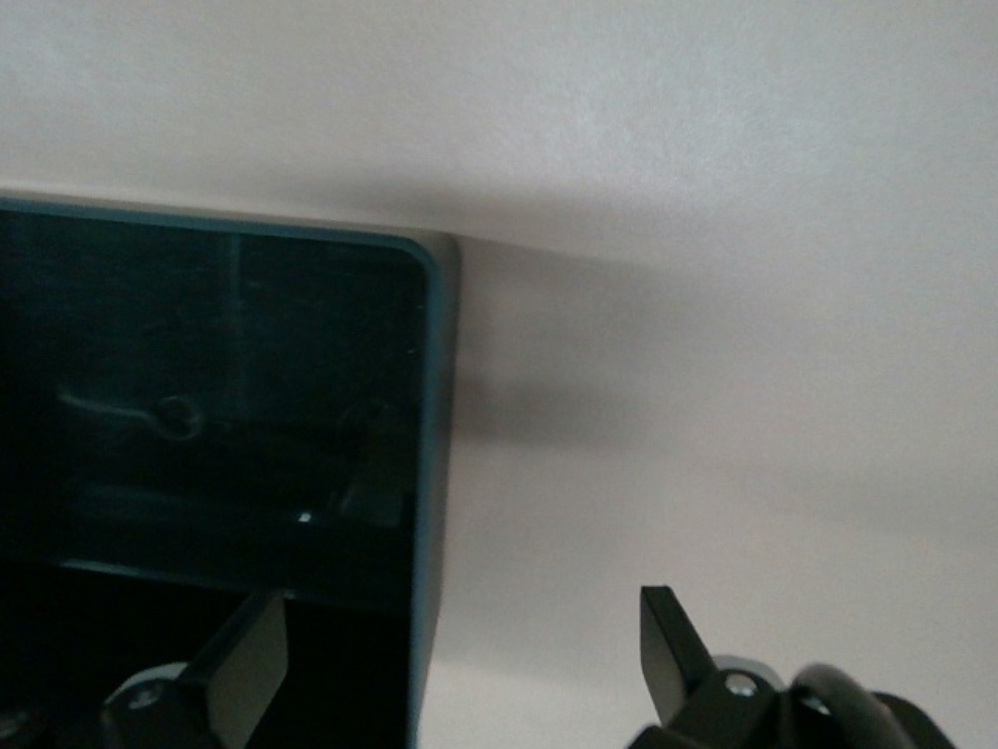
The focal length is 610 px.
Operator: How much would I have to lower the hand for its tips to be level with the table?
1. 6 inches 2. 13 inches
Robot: 1
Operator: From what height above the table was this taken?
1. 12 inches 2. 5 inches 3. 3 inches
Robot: 1
